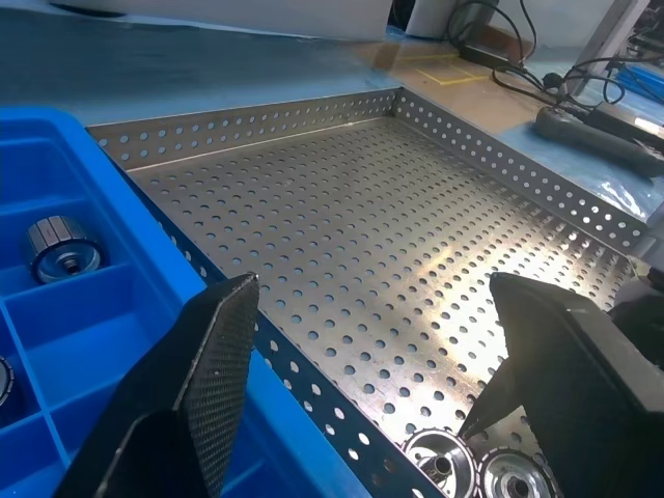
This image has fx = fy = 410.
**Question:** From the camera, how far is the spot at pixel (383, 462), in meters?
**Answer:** about 0.165 m

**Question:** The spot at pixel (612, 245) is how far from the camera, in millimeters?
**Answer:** about 425 mm

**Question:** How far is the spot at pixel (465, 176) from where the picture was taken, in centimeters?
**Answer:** about 46.0 cm

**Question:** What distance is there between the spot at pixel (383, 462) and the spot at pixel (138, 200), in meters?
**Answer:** about 0.161 m

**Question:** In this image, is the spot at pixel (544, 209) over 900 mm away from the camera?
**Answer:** no

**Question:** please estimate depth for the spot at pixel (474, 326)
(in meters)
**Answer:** about 0.282 m

